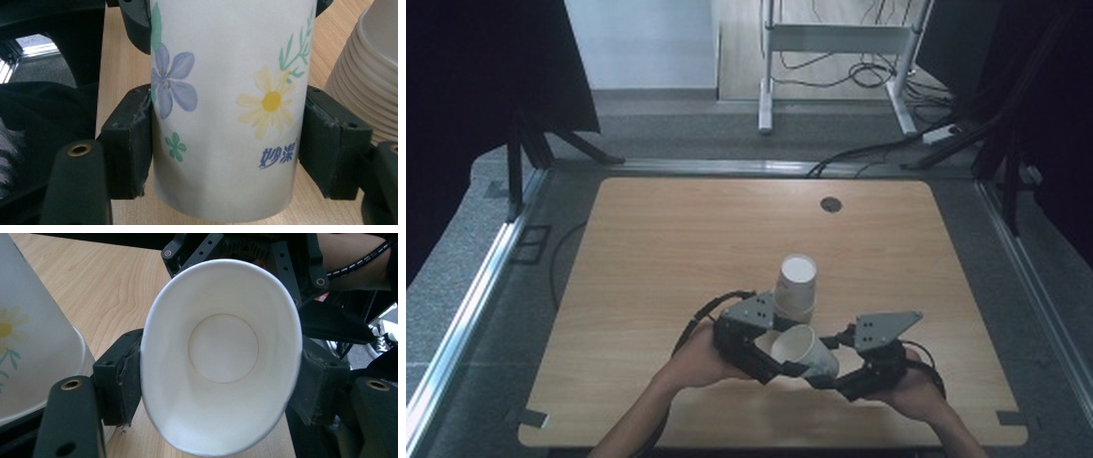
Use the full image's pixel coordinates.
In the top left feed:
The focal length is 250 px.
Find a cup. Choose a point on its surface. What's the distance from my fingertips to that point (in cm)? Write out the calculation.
Where the fingertips would meet: at (220, 101), depth ≈ 11.2 cm
Cup: at (226, 53), depth ≈ 6.8 cm
Ahead = object depth - fingertip depth = 6.8 - 11.2 = -4.4 cm
Right of the fingertips ≈ -0.2 cm
Down from the fingertips ≈ -1.6 cm
Distance = sqrt(ahead^2 + right^2 + down^2) = sqrt((-4.4)^2 + (-0.2)^2 + (-1.6)^2) = 4.7 cm
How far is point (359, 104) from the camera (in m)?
0.14
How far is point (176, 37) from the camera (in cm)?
7.1
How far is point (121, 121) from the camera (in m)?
0.07
